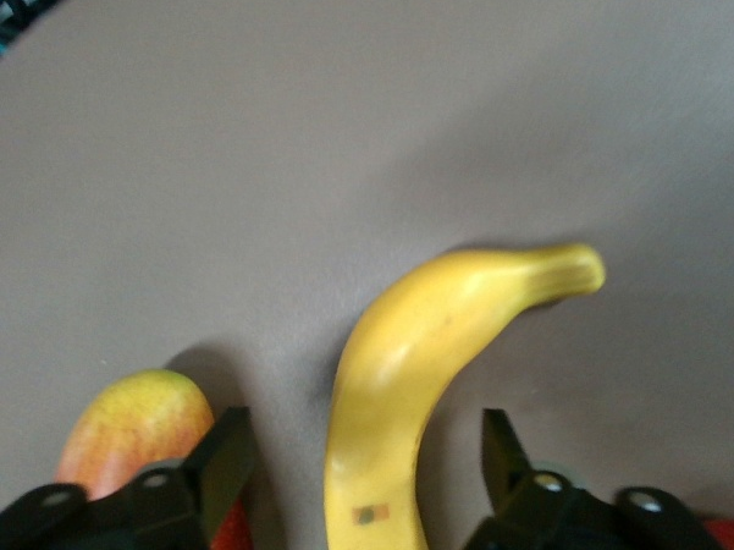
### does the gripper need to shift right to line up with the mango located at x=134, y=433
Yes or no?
No

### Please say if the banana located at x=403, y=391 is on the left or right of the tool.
Right

